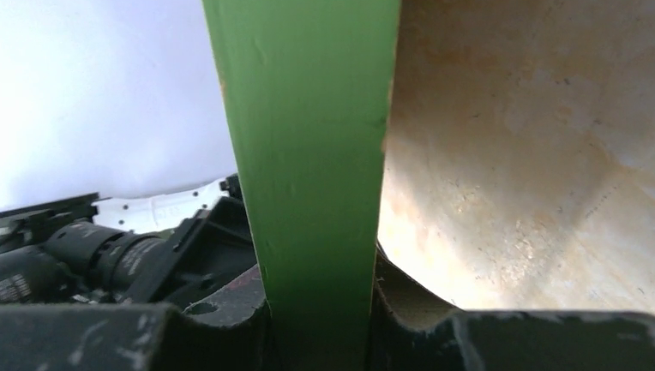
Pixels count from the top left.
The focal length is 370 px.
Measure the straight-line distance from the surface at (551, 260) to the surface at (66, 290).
30.8cm
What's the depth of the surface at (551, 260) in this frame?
18.8cm
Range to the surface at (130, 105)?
73.5cm
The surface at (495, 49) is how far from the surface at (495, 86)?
1.9cm
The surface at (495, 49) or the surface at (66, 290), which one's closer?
The surface at (495, 49)
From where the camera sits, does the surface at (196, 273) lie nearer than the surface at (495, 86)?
No
